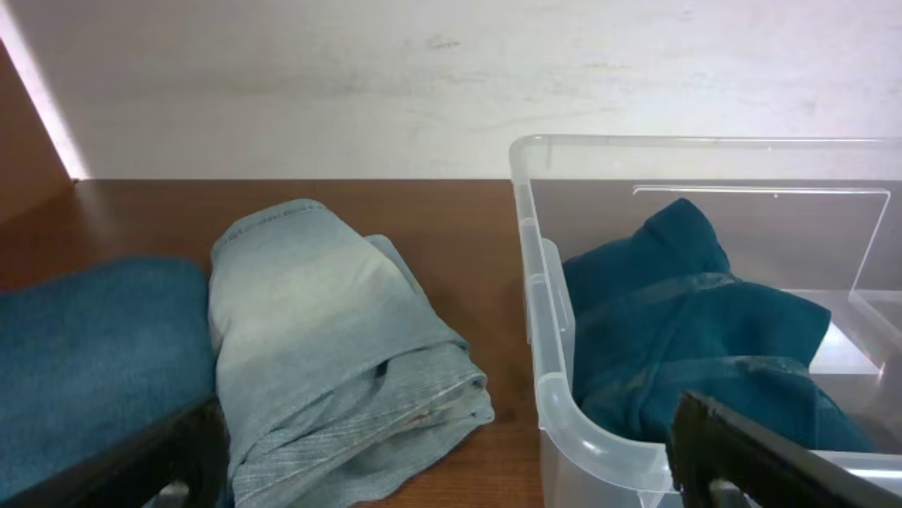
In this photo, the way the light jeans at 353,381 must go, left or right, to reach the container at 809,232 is right.
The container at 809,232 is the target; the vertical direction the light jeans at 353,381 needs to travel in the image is up.
